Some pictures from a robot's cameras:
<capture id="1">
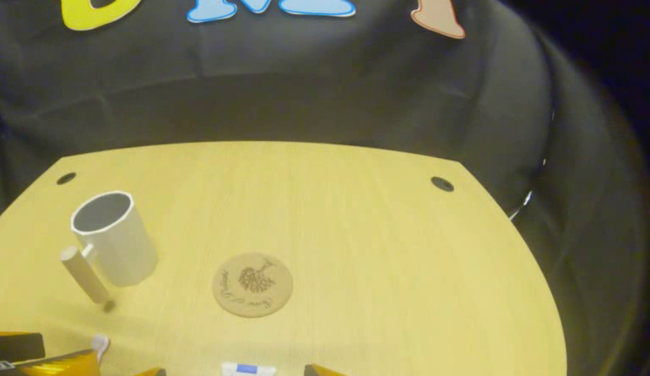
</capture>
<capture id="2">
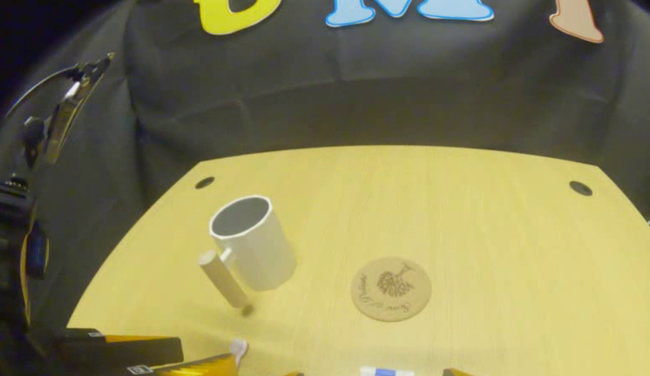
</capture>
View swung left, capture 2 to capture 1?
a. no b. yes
a. no
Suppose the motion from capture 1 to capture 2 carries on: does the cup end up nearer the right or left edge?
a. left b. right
b. right
